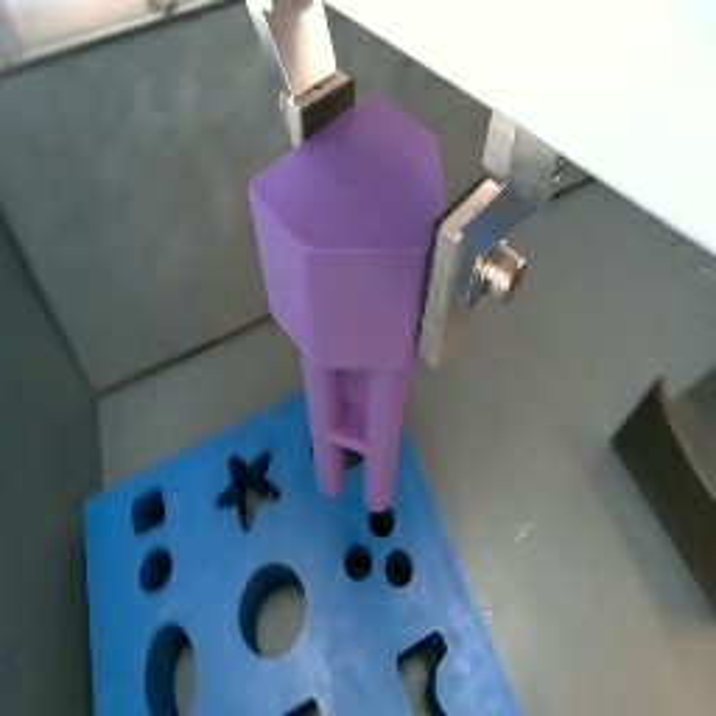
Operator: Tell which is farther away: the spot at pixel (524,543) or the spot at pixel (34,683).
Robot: The spot at pixel (524,543) is deeper.
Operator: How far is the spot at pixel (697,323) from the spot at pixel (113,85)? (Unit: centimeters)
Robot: 55.5 centimetres or so.
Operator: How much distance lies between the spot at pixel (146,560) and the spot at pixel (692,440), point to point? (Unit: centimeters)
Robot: Best guess: 42.8 centimetres.
